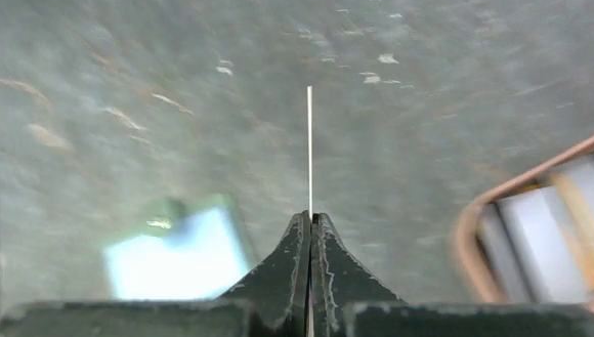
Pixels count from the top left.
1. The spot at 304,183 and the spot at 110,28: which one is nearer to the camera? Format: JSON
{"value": "spot at 304,183"}
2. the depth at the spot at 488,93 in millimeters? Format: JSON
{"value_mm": 371}
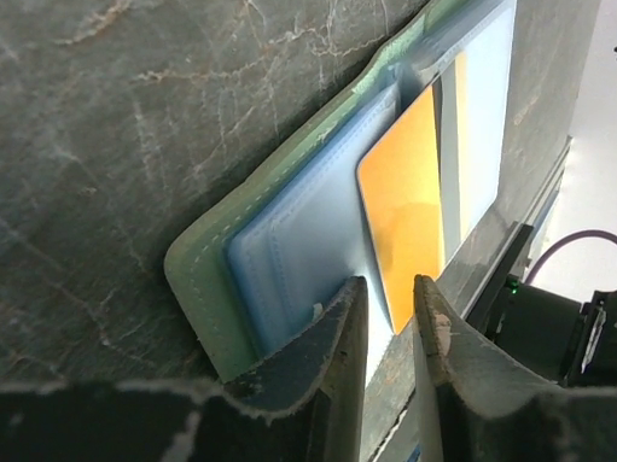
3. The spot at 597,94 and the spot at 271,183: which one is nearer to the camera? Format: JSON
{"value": "spot at 271,183"}
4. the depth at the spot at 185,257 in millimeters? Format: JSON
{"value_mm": 93}
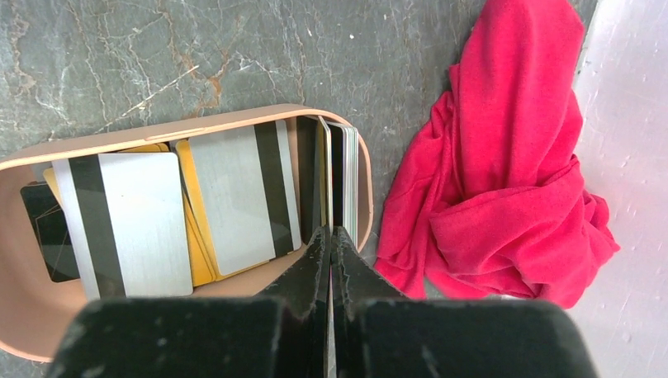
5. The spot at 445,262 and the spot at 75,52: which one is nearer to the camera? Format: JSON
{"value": "spot at 75,52"}
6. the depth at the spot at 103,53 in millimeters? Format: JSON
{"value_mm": 172}
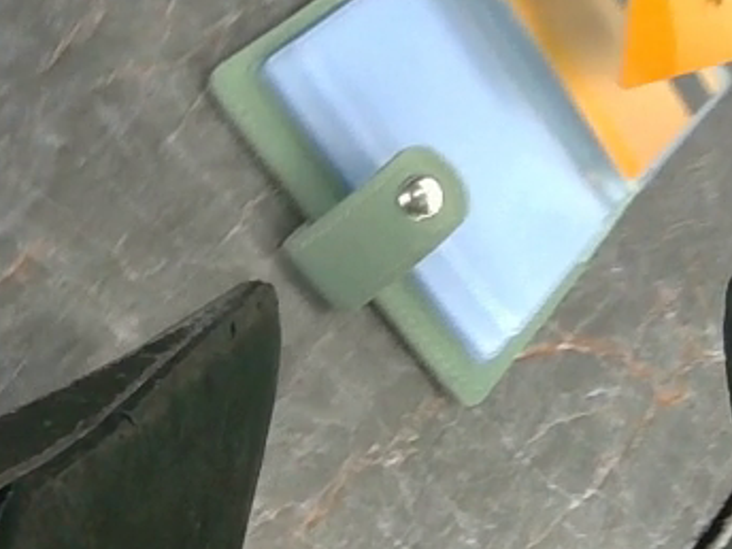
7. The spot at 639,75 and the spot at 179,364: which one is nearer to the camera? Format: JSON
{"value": "spot at 179,364"}
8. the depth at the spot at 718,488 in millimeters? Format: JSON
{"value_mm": 285}
